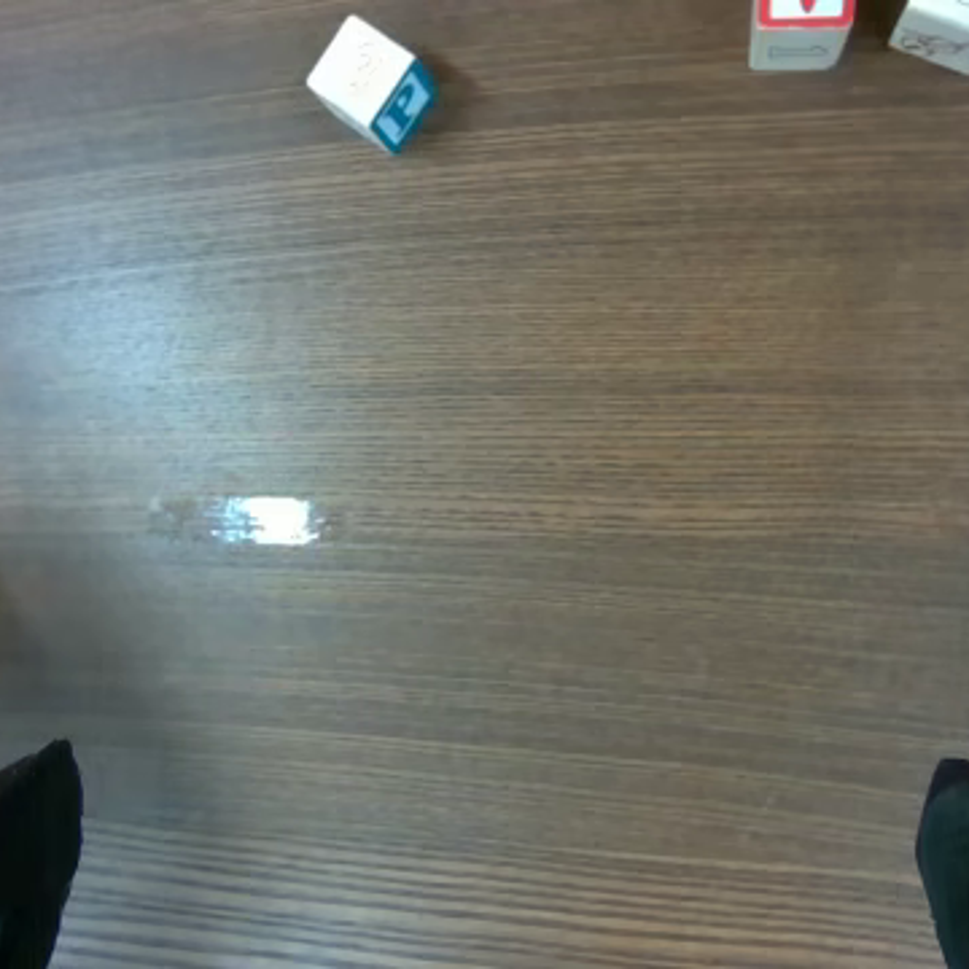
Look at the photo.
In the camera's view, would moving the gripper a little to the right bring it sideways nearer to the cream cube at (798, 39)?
yes
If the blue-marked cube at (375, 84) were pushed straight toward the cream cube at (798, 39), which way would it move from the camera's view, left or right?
right
